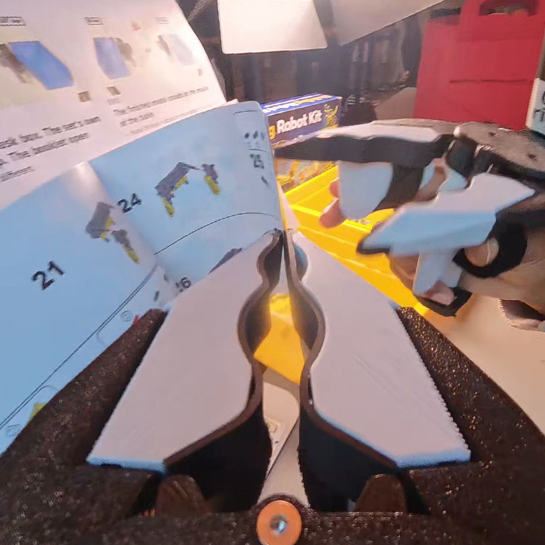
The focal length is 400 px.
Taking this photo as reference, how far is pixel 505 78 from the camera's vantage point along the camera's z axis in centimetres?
87.1

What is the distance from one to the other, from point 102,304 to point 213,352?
0.123m

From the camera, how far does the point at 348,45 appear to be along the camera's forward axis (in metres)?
0.642

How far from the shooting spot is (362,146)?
22.4 cm

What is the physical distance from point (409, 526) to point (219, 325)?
5.5cm

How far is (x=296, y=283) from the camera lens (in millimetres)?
115

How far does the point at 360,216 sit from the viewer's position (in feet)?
0.867

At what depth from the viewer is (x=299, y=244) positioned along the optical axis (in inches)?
4.85

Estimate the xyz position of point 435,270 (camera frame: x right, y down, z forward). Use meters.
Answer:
(0.084, -0.001, 0.196)

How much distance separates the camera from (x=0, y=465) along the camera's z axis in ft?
0.216

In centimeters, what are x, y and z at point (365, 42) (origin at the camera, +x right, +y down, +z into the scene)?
(14.7, -35.5, 60.4)

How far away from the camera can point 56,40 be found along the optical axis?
233 millimetres

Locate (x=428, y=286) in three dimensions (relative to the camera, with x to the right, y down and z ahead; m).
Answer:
(0.083, 0.007, 0.203)

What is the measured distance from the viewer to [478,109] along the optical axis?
923mm
